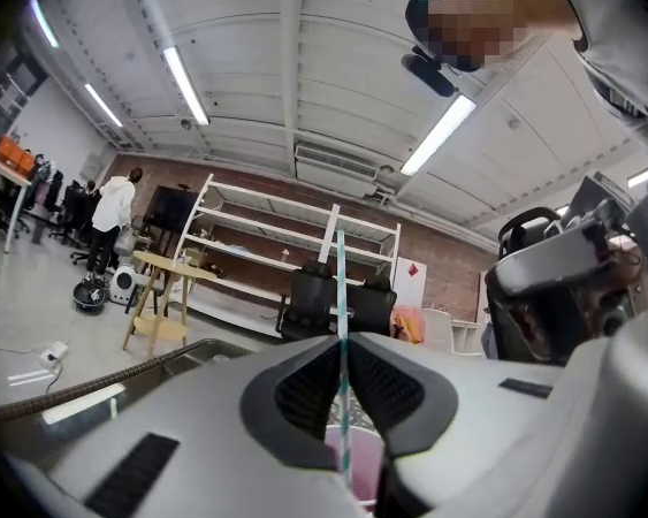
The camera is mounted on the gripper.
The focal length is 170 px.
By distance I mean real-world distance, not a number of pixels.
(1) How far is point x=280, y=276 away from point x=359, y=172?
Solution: 181 cm
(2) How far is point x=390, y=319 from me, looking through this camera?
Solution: 168 cm
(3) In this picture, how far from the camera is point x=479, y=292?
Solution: 265 cm
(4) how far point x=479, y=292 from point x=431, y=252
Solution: 142 cm
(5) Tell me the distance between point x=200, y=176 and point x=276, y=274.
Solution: 225 cm
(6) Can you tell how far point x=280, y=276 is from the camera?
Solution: 237 cm
